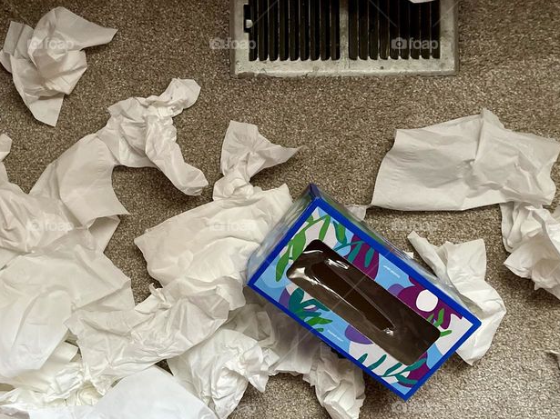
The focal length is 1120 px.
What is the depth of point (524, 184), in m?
1.256
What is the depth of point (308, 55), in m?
1.277
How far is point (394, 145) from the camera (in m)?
1.263
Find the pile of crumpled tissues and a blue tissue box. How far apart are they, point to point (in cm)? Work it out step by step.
Pile of crumpled tissues: pixel (82, 334), depth: about 123.9 cm
Blue tissue box: pixel (360, 294), depth: about 119.1 cm
Gap in the image plane: about 30.4 cm
Depth gap = 123.9 - 119.1 = 4.8 cm
Straight-line distance = sqrt(gap in the image plane^2 + depth gap^2) = sqrt(30.4^2 + 4.8^2) = 30.8 cm
